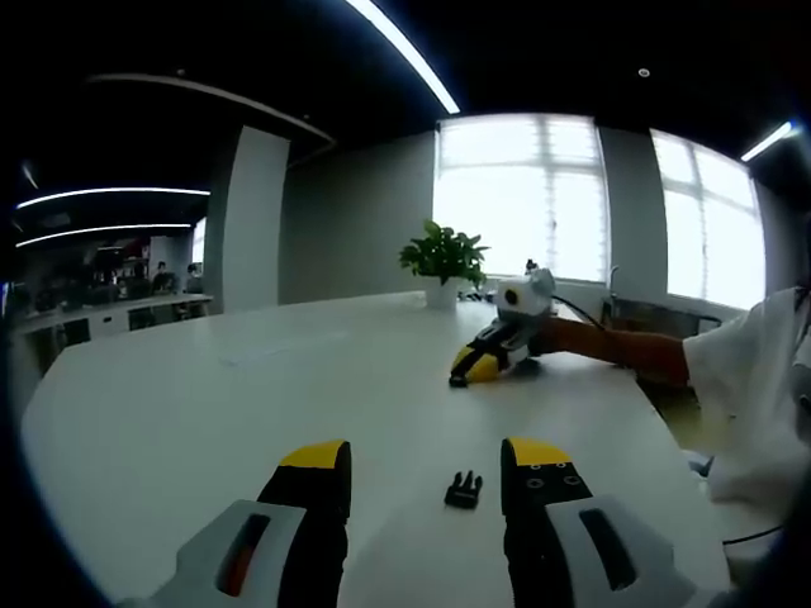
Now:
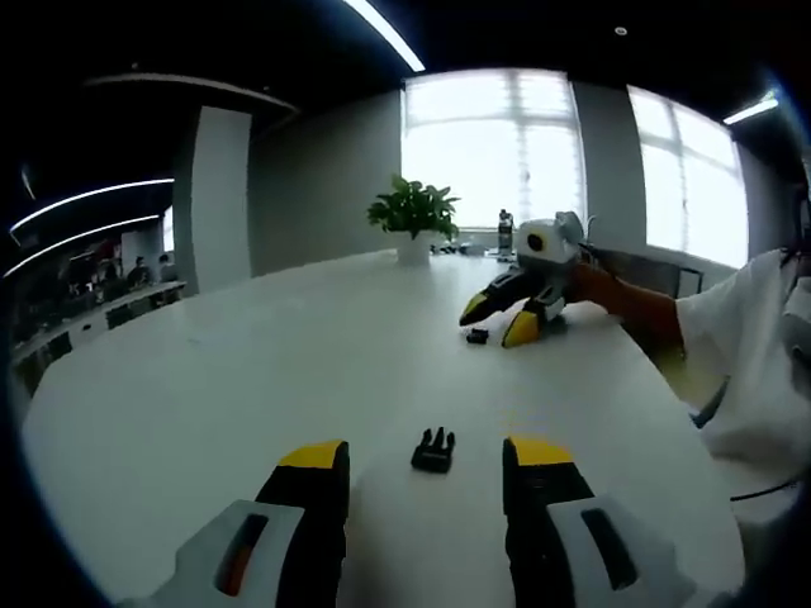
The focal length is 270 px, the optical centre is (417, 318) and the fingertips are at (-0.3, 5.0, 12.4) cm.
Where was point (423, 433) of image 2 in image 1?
[455, 476]
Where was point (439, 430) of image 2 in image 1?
[468, 472]
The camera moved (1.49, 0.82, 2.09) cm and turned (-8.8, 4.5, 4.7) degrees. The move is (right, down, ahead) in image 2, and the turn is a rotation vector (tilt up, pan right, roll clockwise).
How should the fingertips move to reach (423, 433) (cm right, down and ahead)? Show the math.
Same point in image 1: (455, 476)
Lens distortion: too large to triangulate
Depth: about 14.6 cm
Right of the camera: about 0.4 cm
Down from the camera: about 6.7 cm
Offset = (right, down, depth) - fingertips = (0.4, 6.7, 14.6) - (-0.3, 5.0, 12.4) = (0.7, 1.7, 2.2) cm
Between the fingers? no
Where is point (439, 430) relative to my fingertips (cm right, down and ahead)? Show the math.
Same point in image 1: (468, 472)
Lens distortion: too large to triangulate
Depth: about 14.7 cm
Right of the camera: about 1.2 cm
Down from the camera: about 6.5 cm
Offset = (right, down, depth) - fingertips = (1.2, 6.5, 14.7) - (-0.3, 5.0, 12.4) = (1.5, 1.5, 2.3) cm
Between the fingers? no
